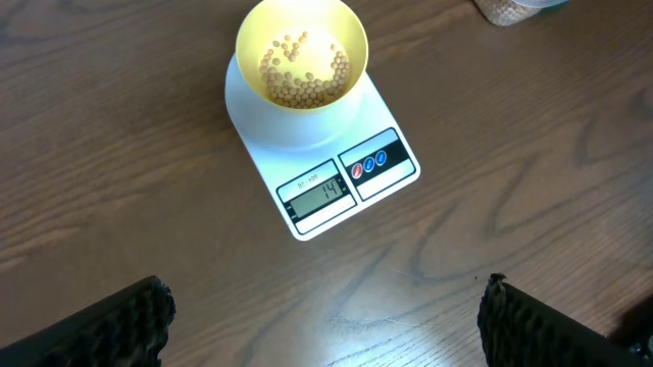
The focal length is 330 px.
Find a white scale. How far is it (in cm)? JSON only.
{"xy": [332, 168], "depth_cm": 34.4}
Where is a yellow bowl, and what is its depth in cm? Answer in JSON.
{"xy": [278, 18], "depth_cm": 32.4}
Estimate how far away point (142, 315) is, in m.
0.085
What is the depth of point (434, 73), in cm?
38.6
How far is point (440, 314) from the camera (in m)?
0.343
